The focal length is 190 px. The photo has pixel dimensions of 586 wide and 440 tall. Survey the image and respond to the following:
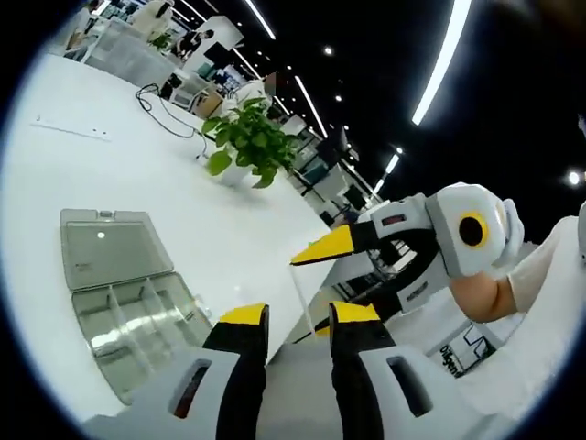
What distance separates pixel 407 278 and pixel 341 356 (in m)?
0.104

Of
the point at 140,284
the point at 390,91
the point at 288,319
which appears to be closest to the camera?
the point at 140,284

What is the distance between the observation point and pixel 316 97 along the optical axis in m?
4.622

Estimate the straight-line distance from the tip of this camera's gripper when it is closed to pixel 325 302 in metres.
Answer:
2.568

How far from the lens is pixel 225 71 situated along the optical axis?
3737 mm

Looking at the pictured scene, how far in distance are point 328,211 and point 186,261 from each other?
4.803m

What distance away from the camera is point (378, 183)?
560.3 cm

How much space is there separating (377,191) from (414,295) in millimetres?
6085

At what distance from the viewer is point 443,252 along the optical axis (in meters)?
0.132

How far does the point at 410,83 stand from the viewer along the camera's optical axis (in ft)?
6.824

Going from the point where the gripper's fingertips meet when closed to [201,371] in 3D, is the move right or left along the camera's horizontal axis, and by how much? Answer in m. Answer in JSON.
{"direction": "left", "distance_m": 0.039}

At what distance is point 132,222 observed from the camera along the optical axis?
213 mm

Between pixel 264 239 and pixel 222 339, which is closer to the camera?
pixel 222 339

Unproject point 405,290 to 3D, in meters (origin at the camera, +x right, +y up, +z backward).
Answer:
(0.085, -0.057, -0.128)

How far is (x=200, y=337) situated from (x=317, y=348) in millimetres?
203

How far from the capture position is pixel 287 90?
4743 mm

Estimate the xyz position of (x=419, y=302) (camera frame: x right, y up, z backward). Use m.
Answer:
(0.102, -0.070, -0.126)

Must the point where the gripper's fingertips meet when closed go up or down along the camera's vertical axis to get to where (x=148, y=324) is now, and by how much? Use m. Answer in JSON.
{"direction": "down", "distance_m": 0.073}

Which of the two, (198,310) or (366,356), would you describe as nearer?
(366,356)

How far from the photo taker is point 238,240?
18.92 inches

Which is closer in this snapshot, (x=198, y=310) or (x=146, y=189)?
(x=198, y=310)

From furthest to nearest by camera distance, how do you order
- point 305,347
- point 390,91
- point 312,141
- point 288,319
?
point 312,141, point 390,91, point 288,319, point 305,347

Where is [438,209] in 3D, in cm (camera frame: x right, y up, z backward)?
(11.6, 0.7, -12.9)

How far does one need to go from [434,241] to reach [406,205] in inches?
1.75

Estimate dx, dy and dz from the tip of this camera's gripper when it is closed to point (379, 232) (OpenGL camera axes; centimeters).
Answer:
(6.0, 4.8, -2.4)

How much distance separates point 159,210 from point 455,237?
1.461 ft

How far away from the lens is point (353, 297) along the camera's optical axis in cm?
290.2
